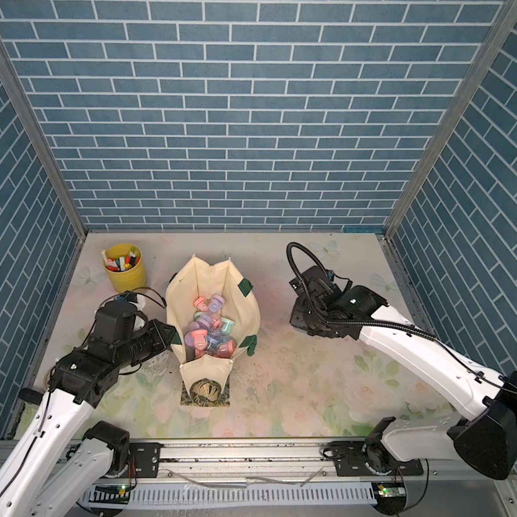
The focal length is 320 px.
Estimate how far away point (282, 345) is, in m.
0.940
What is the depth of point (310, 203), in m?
1.167
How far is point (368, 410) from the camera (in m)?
0.833
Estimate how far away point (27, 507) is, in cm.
41.9
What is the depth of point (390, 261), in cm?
118.9
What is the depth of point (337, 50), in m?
0.799
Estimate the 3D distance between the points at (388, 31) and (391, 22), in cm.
1.8
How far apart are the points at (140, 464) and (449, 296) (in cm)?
95.5
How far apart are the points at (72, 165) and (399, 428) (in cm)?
113.1
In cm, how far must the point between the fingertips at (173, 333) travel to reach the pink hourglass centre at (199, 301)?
23.3
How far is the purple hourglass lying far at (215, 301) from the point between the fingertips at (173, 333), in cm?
22.7
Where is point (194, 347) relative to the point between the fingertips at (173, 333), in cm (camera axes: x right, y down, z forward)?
4.1, 5.2, 6.8
